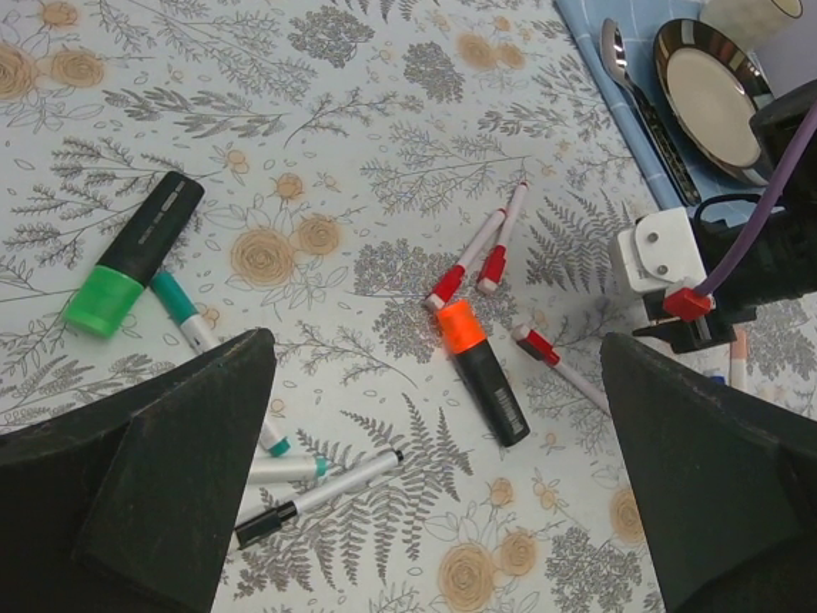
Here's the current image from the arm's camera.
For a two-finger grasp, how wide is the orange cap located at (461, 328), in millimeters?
24 millimeters
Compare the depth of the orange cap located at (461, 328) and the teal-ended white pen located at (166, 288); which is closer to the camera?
the teal-ended white pen
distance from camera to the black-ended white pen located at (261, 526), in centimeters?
29.3 centimeters
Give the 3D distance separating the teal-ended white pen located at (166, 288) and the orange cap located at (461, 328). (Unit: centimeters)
18.5 centimeters
